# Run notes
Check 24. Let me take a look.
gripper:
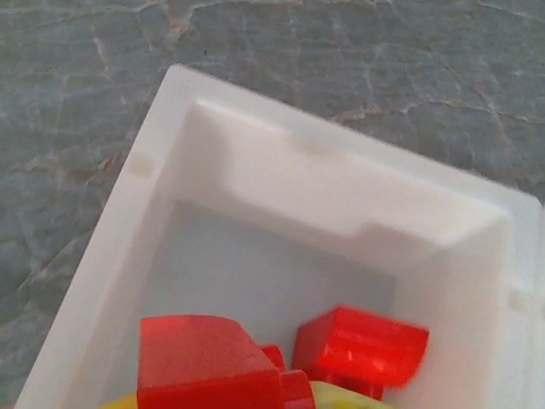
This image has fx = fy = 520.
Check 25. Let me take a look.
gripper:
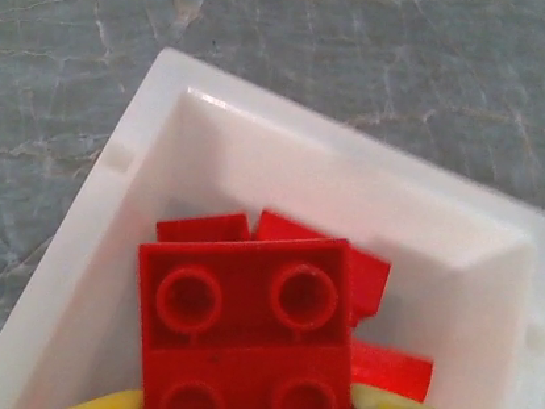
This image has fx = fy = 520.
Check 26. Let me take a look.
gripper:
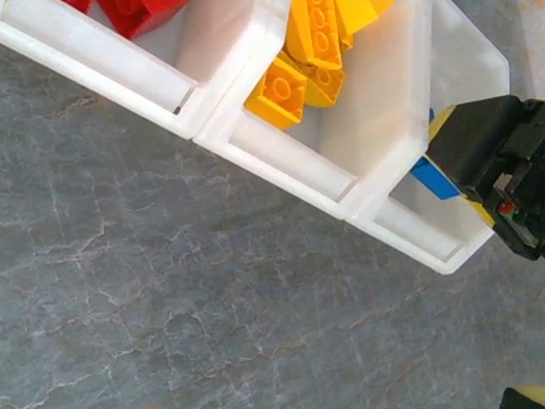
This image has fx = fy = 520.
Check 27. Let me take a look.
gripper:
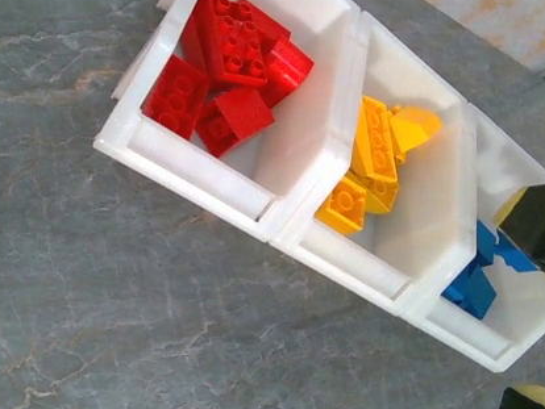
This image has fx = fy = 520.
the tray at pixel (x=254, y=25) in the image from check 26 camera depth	24.9cm
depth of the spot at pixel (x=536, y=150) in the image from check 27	68.8cm
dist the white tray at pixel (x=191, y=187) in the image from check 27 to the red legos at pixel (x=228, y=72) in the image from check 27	8.3cm
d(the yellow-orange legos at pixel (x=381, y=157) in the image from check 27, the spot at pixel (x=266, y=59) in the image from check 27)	11.1cm
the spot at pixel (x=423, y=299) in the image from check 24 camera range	18.7cm
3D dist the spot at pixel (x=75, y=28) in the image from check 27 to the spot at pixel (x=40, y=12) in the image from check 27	2.2cm
